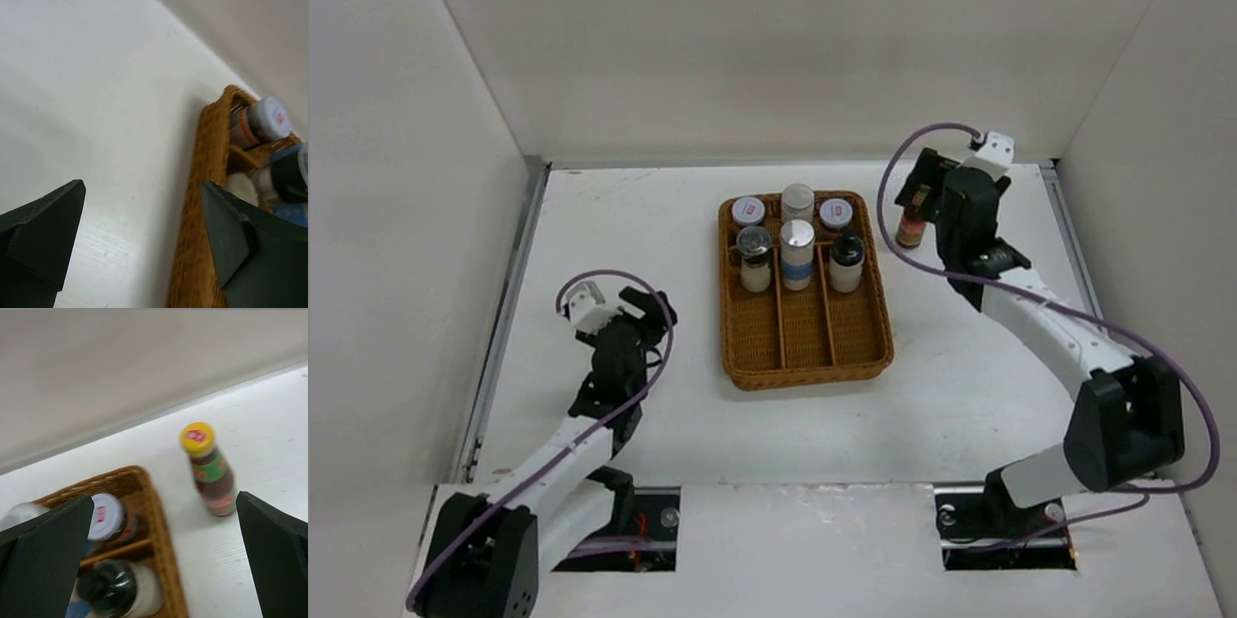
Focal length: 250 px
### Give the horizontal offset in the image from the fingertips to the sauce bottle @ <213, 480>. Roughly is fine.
50 mm right.

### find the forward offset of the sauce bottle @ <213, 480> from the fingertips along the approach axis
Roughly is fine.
84 mm.

